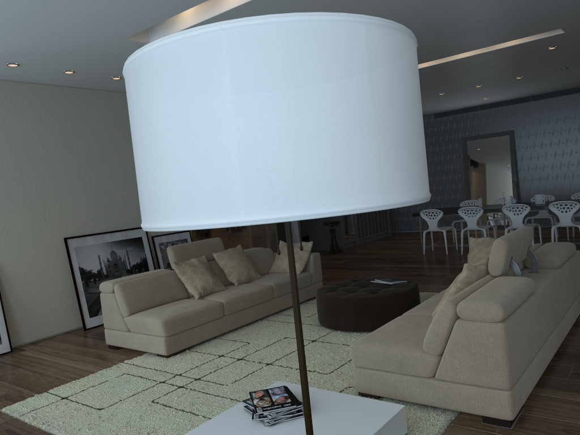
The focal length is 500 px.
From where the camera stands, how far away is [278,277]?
6111 millimetres

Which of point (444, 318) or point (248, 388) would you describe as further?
point (248, 388)

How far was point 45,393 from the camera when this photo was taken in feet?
13.1

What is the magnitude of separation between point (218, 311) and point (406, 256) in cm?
511

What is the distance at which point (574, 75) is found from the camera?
366 inches

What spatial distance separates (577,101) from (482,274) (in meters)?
9.25

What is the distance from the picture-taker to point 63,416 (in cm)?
349

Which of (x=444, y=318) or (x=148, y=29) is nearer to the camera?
(x=444, y=318)

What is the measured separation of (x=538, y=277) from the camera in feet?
12.1

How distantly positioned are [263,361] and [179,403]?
892mm

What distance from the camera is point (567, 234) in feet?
29.9

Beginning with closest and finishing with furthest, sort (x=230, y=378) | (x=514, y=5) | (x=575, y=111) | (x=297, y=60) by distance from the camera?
(x=297, y=60)
(x=230, y=378)
(x=514, y=5)
(x=575, y=111)

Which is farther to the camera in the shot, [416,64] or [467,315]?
[467,315]

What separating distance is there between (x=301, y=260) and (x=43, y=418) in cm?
349

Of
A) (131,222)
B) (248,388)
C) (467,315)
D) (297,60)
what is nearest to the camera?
(297,60)

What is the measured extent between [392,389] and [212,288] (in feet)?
9.07

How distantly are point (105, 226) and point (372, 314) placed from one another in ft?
12.4

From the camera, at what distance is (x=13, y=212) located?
567cm

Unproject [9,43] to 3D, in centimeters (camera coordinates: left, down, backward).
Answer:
(252, -157, -451)

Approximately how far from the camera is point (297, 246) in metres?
6.48

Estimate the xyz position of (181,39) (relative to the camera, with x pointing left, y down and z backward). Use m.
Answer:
(0.20, -0.33, -0.93)

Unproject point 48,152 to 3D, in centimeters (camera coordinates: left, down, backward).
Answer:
(289, -78, -601)

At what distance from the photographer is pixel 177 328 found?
15.2 feet
